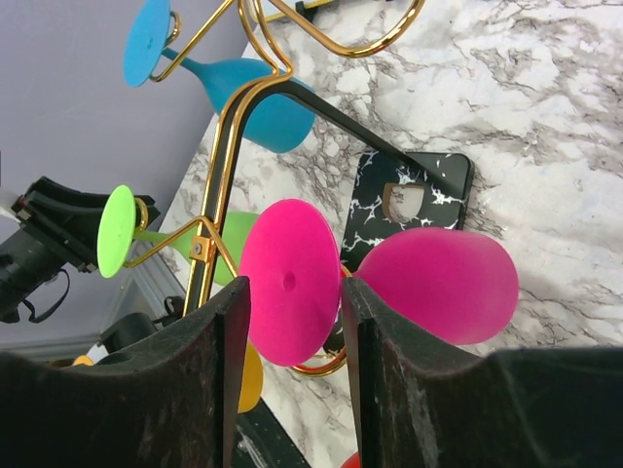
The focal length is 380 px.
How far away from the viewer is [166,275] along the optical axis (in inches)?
29.37

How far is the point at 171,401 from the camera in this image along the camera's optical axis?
6.0cm

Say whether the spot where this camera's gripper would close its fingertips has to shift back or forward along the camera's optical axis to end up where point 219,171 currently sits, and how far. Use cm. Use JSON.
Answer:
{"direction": "forward", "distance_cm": 8.7}

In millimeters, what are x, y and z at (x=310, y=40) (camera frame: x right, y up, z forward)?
(-5, 302, 589)

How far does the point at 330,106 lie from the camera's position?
30.5 cm

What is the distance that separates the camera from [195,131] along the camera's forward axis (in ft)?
2.487

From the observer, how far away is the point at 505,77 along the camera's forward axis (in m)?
0.410

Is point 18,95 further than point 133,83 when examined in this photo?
Yes

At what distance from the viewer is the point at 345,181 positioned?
519 millimetres

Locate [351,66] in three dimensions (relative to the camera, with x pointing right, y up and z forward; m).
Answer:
(0.054, 0.237, 0.535)

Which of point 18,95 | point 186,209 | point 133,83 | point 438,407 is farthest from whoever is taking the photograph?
point 186,209

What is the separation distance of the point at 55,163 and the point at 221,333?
0.686m

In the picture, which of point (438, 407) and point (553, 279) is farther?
point (553, 279)

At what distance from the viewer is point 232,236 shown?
1.158 ft

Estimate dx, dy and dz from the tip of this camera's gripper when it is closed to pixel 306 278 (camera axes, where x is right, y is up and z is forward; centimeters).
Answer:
(0.4, 0.0, 1.3)

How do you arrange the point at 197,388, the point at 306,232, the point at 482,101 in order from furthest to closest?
the point at 482,101
the point at 306,232
the point at 197,388

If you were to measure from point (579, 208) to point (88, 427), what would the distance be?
1.375 feet

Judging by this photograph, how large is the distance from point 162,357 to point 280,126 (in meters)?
0.333

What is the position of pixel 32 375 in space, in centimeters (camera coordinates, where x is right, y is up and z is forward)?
(-2.6, -1.3, 3.5)

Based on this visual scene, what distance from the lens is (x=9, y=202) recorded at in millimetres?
372

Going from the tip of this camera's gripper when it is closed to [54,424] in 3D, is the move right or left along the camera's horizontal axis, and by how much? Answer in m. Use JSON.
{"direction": "left", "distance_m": 0.019}

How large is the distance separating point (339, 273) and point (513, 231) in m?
0.303

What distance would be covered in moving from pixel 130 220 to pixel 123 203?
0.027 meters

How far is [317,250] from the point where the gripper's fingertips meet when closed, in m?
0.019

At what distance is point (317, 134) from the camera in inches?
22.00

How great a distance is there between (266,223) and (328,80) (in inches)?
17.44

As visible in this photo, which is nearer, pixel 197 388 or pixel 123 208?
pixel 197 388
